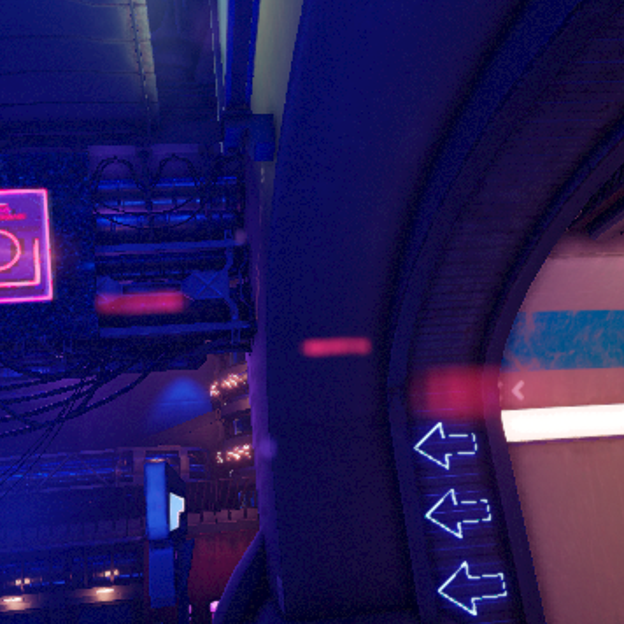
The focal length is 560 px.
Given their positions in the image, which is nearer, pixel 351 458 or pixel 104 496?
pixel 351 458

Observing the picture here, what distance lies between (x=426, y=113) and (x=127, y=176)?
8795 millimetres

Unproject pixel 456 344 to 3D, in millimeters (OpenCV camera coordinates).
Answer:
(3053, 723, 12556)

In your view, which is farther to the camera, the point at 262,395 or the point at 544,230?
the point at 262,395

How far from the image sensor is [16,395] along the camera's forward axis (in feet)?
114

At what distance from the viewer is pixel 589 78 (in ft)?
24.9

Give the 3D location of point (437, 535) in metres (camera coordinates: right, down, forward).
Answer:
(2.53, 4.65, 11.86)

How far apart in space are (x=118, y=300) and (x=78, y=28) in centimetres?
584

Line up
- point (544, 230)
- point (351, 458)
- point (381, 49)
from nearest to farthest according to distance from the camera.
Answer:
point (381, 49)
point (544, 230)
point (351, 458)

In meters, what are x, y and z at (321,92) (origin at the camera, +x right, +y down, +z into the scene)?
(0.09, -2.99, 7.79)

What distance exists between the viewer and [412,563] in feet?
37.3

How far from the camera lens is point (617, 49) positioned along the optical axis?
7.14 metres

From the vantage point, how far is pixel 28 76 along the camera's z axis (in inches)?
449

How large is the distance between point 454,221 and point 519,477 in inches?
269

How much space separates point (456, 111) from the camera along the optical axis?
8.60m

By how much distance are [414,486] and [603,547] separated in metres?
4.89

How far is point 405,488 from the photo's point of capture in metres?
11.8

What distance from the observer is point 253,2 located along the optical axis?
707 centimetres

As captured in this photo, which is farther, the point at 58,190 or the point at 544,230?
the point at 58,190

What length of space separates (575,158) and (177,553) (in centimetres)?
824

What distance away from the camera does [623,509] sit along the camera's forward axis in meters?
13.8

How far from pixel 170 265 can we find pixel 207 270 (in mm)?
947

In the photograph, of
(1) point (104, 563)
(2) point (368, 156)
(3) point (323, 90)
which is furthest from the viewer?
(1) point (104, 563)
